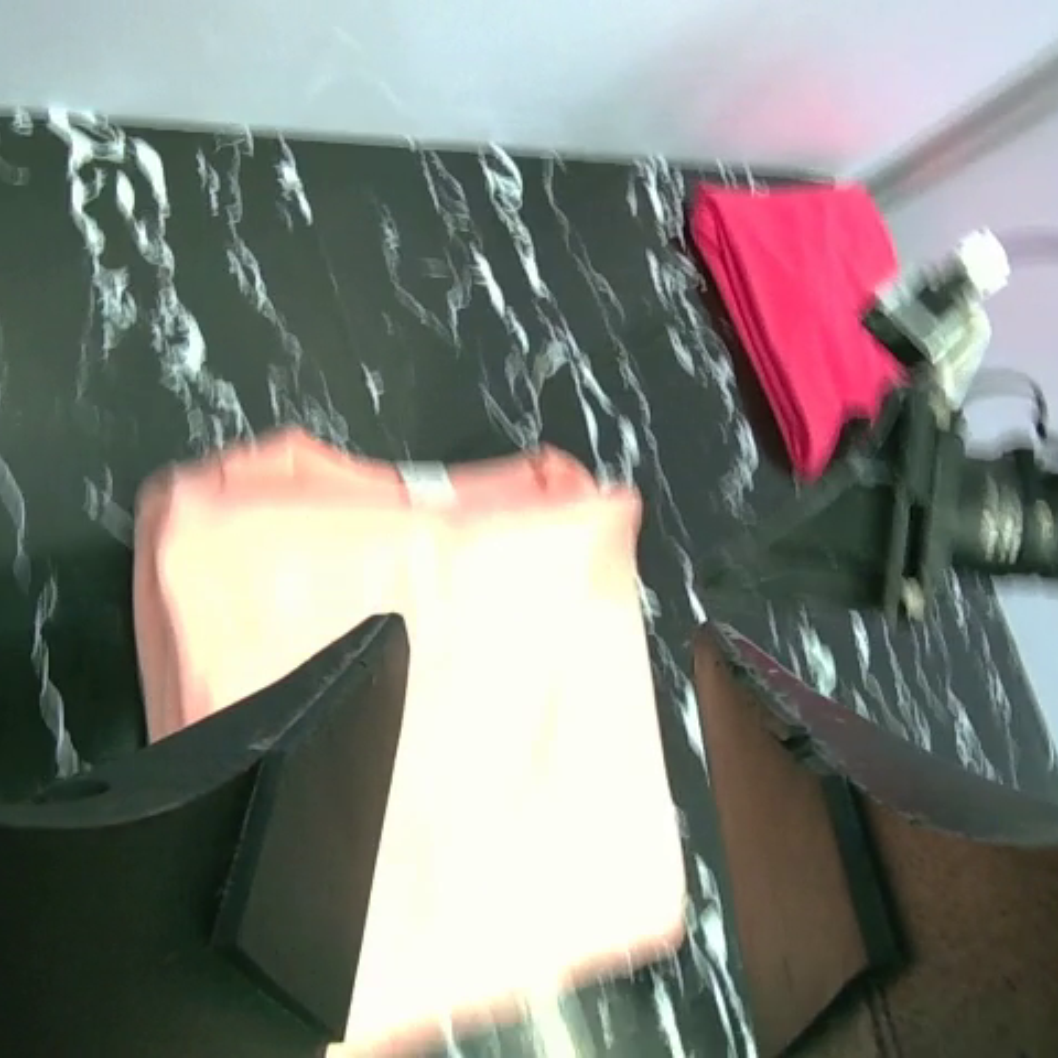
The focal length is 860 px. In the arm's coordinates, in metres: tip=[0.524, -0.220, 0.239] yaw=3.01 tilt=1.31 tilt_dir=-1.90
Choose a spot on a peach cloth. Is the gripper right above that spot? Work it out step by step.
Peach cloth: at (530, 869)
Going straight down, the gripper lands at: (198, 766)
Gap right in the picture ~ 0.125 m
Gap up in the picture ~ -0.034 m
Picture right, in the arm's axes = (cos(yaw), sin(yaw)) = (cos(3.01), sin(3.01)) = (-0.991, 0.131)
Picture up, in the arm's axes = (-sin(yaw), cos(yaw)) = (-0.131, -0.991)
Move = gap right * picture right + gap up * picture up = 0.125 * (-0.991, 0.131) + (-0.034) * (-0.131, -0.991) = (-0.119, 0.050) m
Goal = tip + move = (0.524, -0.220) + (-0.119, 0.050) = (0.405, -0.170) m
Distance to move = sqrt((-0.119)**2 + 0.050**2) = 0.129 m
Lined up (within 0.02 m)? 0.129 >= 0.02, so no
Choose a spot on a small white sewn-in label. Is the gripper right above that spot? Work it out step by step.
Small white sewn-in label: at (428, 483)
Going straight down, the gripper lands at: (198, 766)
Gap right in the picture ~ 0.079 m
Gap up in the picture ~ 0.133 m
Picture right, in the arm's axes = (cos(yaw), sin(yaw)) = (cos(3.01), sin(3.01)) = (-0.991, 0.131)
Picture up, in the arm's axes = (-sin(yaw), cos(yaw)) = (-0.131, -0.991)
Move = gap right * picture right + gap up * picture up = 0.079 * (-0.991, 0.131) + 0.133 * (-0.131, -0.991) = (-0.096, -0.121) m
Goal = tip + move = (0.524, -0.220) + (-0.096, -0.121) = (0.428, -0.341) m
Distance to move = sqrt((-0.096)**2 + (-0.121)**2) = 0.154 m
Lined up (within 0.02 m)? 0.154 >= 0.02, so no
